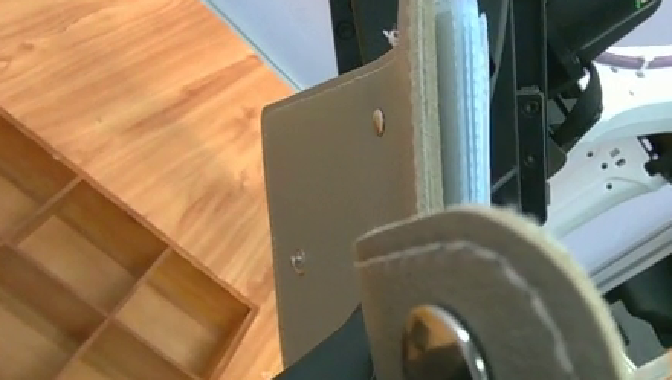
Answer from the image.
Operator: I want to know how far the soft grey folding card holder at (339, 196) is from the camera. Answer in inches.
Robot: That's 6 inches.
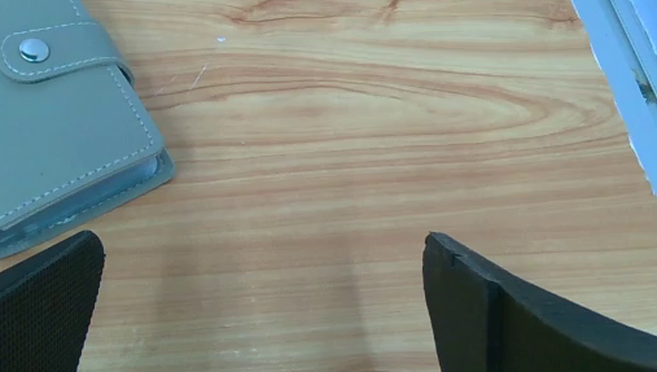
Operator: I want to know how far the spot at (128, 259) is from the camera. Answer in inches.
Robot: That's 8 inches.
